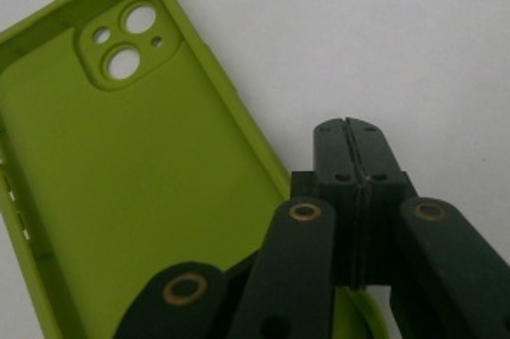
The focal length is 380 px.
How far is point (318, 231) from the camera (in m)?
0.060
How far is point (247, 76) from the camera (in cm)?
12.7
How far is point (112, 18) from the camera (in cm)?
13.7
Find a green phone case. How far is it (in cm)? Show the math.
Pixel: (138, 175)
Edge pixels: (3, 217), (227, 82)
Size in pixels = √((227 - 3)² + (217 - 82)²) = 262 px
Actual size ≈ 7.7 cm
Distance from the camera = focal length × actual size / size in pixels = 380 × 7.7 / 262 = 11.2 cm
